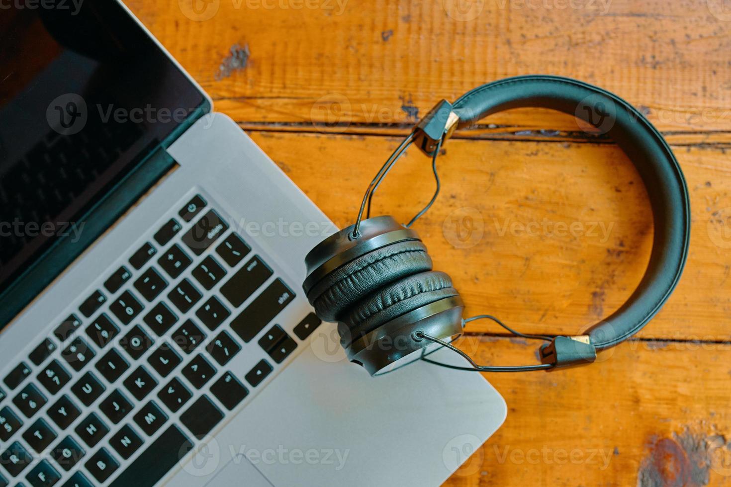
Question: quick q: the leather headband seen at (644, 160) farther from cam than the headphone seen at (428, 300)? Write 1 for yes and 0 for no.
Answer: 1

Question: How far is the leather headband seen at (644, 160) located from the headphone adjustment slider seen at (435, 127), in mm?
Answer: 131

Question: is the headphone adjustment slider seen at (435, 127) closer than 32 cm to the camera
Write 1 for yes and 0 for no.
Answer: 0

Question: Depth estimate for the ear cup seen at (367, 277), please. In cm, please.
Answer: 40.9

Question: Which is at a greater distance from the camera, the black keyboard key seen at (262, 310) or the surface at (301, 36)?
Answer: surface at (301, 36)

